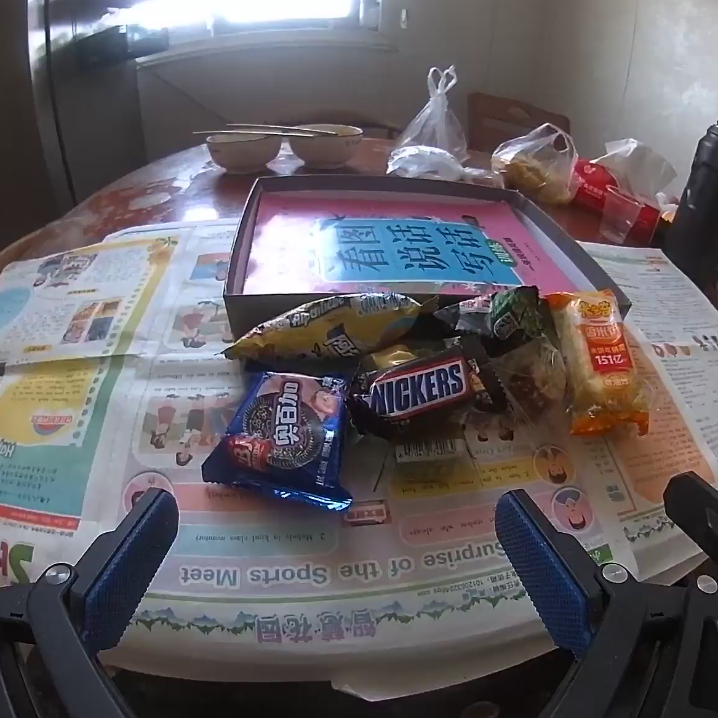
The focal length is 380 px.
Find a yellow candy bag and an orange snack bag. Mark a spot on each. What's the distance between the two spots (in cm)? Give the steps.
Yellow candy bag: pixel (342, 326), depth ≈ 19.8 cm
Orange snack bag: pixel (609, 387), depth ≈ 16.3 cm
Offset across the image ≈ 14.4 cm
Depth offset = 19.8 − 16.3 = 3.5 cm
Distance = √(offset across the image² + depth offset²) = √(14.4² + 3.5²) = 14.8 cm
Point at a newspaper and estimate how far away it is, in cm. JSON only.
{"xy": [82, 384], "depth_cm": 20.5}
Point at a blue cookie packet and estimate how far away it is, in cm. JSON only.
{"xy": [280, 445], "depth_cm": 16.1}
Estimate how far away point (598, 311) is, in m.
0.189
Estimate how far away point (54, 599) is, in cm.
5.2
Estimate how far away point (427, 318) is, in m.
0.203
